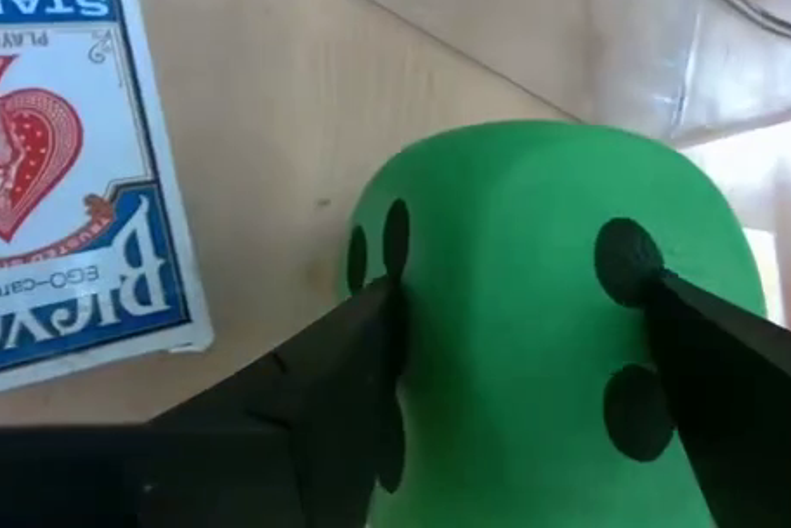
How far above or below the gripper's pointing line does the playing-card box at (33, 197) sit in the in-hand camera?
1.8 cm up in the wrist view.
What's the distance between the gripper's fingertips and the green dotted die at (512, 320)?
It measures 1.9 cm.
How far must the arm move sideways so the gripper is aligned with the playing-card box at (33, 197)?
I'd say 10.4 cm to the left.
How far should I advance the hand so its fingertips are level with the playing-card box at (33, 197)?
Still 1.3 cm.
